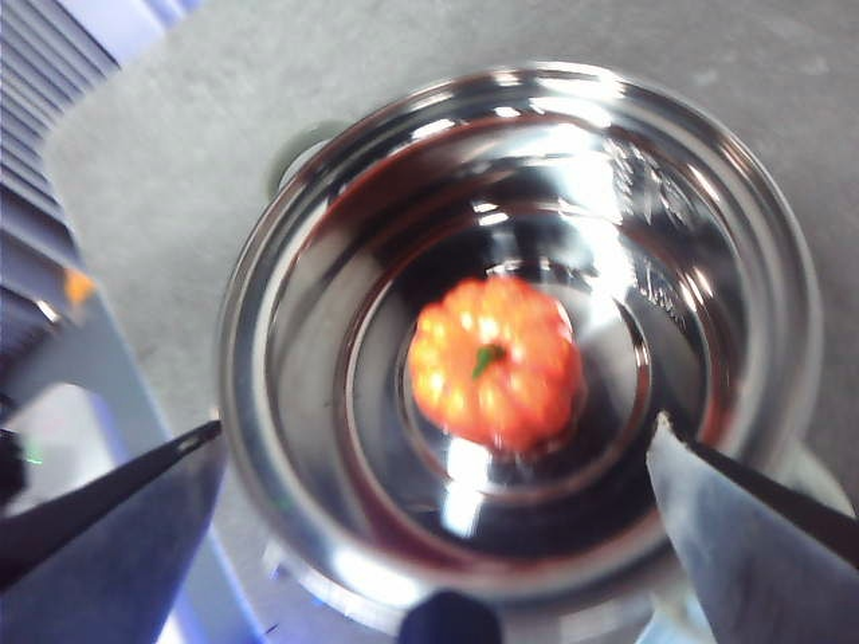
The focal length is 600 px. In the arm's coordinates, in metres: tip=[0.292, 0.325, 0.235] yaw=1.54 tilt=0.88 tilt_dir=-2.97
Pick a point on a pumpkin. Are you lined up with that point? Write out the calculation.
Pumpkin: at (493, 360)
Going straight down, the gripper lands at: (535, 556)
Offset right in the image ≈ -0.003 m
Offset up in the image ≈ 0.067 m
Image right, in the arm's axes = (cos(yaw), sin(yaw)) = (cos(1.54), sin(1.54)) = (0.031, 1.000)
Image up, in the arm's axes = (-sin(yaw), cos(yaw)) = (-1.000, 0.031)
Move = offset right × image right + offset up × image up = -0.003 × (0.031, 1.000) + 0.067 × (-1.000, 0.031) = (-0.067, -0.001) m
Target = tip + move = (0.292, 0.325) + (-0.067, -0.001) = (0.225, 0.324) m
Length of the move = √((-0.067)² + (-0.001)²) = 0.067 m
Lined up (within 0.02 m)? 0.067 ≥ 0.02, so no
